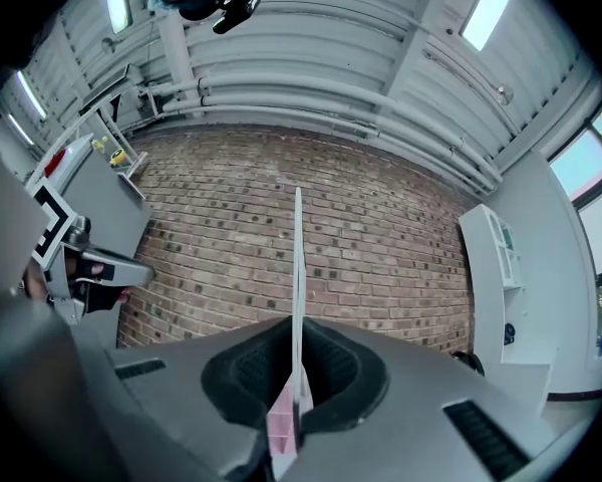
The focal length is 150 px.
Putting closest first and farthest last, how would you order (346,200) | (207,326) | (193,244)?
(207,326)
(193,244)
(346,200)

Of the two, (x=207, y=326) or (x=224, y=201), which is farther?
(x=224, y=201)

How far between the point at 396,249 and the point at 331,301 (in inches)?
20.64

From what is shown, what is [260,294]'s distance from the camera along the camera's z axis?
2.179ft

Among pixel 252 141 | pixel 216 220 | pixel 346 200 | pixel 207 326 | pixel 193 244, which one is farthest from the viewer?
pixel 252 141

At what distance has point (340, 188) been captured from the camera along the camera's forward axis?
0.95m

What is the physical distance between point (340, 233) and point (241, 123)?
1.35 m

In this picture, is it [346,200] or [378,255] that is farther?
[346,200]

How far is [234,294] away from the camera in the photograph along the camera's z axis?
0.65m

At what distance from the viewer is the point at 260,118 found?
1.17 metres

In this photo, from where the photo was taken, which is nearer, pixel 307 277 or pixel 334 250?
pixel 307 277

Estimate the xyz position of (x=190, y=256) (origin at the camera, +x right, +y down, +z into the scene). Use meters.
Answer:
(-0.575, 0.080, 0.681)

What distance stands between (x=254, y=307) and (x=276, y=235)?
37.1 centimetres

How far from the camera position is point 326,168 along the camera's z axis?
3.324 ft

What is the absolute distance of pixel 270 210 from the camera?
0.83 metres

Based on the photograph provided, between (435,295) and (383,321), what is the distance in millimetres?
460

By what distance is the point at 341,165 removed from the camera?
1.05 meters

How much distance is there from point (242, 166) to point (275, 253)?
0.66 m

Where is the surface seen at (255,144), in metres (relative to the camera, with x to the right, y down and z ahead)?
(-0.354, -0.755, 1.038)

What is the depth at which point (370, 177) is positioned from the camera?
3.425 ft

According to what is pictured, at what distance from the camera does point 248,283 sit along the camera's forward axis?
2.215 ft

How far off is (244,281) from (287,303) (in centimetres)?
22.7

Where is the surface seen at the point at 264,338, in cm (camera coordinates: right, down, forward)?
(-2.0, 5.4, 7.4)
